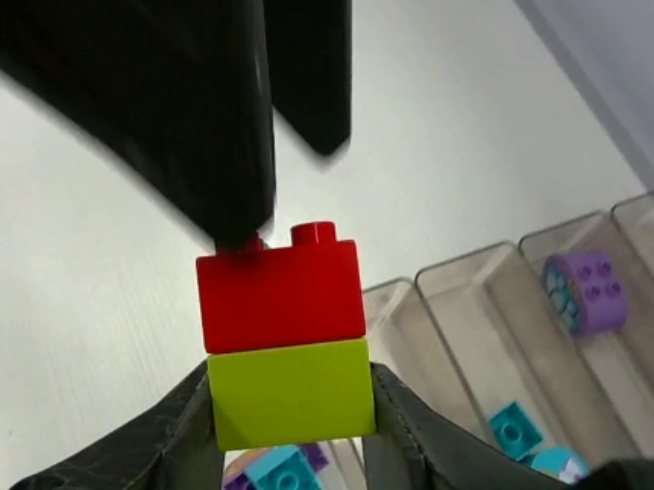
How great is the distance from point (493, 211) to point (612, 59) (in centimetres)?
20.6

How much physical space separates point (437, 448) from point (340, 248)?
0.045m

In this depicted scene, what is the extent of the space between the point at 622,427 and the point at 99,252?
360 mm

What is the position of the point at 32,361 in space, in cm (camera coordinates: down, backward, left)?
(7.7, -37.9, 19.4)

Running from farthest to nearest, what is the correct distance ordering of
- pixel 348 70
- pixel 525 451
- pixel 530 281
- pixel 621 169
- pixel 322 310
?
pixel 621 169 > pixel 530 281 > pixel 525 451 > pixel 348 70 > pixel 322 310

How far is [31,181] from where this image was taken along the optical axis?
44.1cm

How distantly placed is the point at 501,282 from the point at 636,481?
423 millimetres

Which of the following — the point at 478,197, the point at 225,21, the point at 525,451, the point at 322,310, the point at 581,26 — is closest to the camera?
the point at 225,21

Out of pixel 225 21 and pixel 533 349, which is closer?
pixel 225 21

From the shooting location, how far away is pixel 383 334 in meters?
0.423

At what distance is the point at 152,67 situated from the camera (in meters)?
0.098

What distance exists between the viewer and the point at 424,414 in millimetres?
103

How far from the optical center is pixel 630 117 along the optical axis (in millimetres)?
563

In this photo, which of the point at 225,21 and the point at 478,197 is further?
the point at 478,197

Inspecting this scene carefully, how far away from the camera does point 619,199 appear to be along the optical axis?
1.675 feet

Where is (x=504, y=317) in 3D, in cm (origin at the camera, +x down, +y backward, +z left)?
(5.4, -44.1, -12.9)

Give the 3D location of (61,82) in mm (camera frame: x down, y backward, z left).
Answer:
(-27, -100, 45)

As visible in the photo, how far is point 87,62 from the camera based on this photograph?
3.88 inches

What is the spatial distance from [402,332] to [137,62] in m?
0.344

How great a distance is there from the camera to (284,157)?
484mm

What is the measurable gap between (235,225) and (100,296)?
333mm

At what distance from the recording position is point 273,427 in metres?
0.113
